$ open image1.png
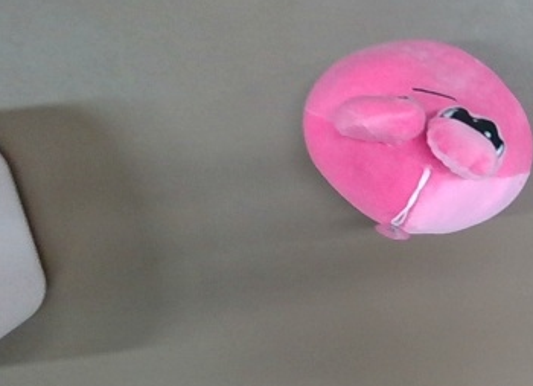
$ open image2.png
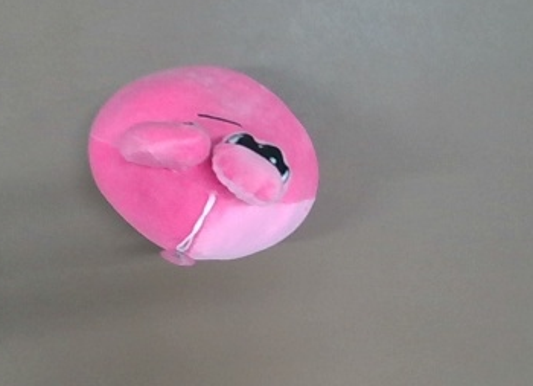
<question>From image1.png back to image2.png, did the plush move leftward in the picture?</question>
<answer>Yes</answer>
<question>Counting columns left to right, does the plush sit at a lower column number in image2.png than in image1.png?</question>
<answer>Yes</answer>
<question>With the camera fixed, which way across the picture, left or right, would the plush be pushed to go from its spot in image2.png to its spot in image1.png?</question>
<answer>Right</answer>
